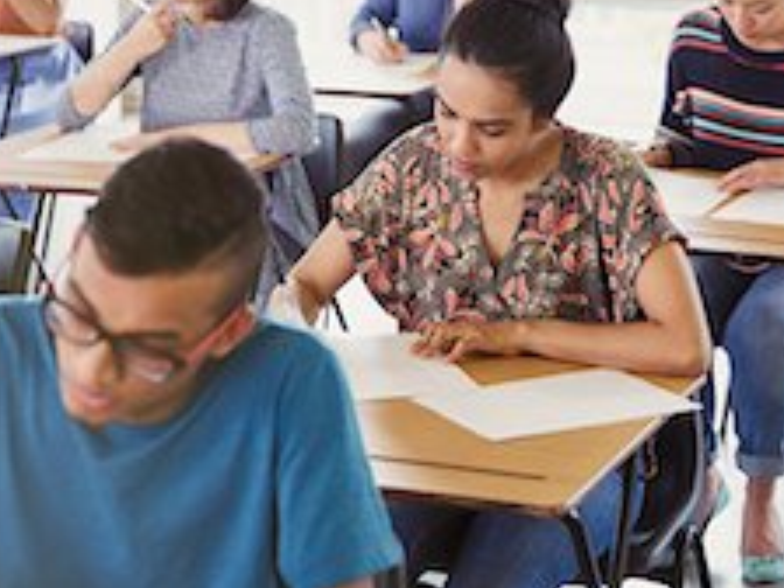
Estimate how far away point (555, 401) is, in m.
2.697
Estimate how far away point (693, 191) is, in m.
3.965
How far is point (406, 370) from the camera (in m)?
2.809
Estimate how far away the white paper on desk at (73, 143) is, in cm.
434.8
